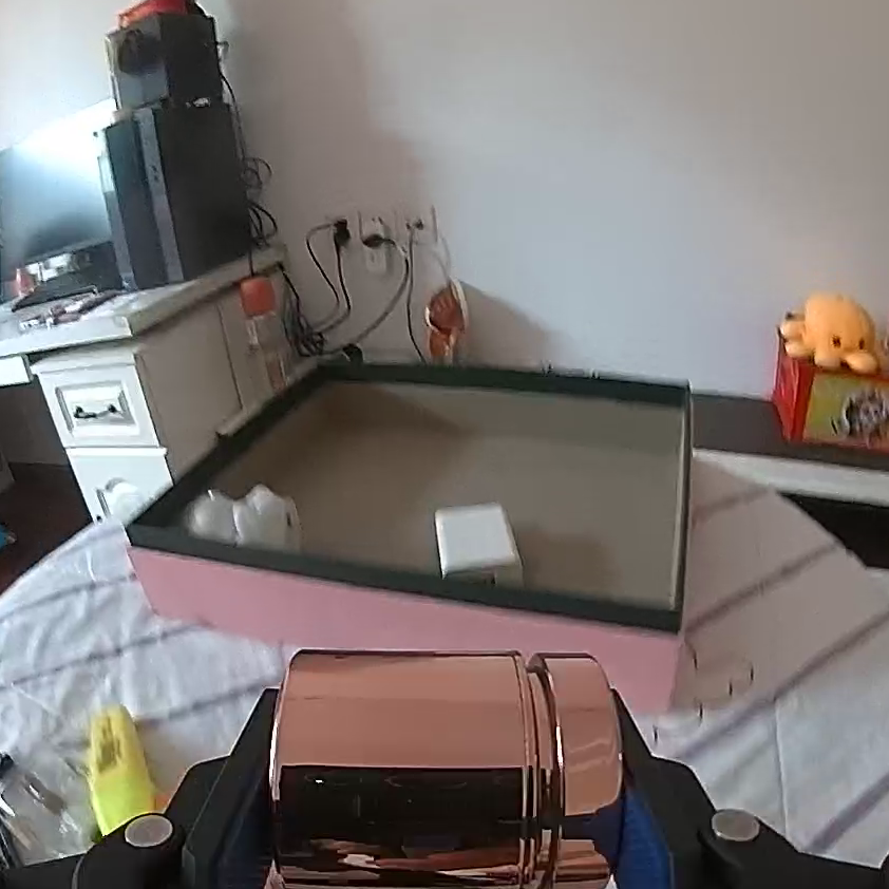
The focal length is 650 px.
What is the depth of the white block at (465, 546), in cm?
32.5
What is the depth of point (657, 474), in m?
0.414
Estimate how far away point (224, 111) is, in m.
1.109
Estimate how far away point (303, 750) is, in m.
0.089
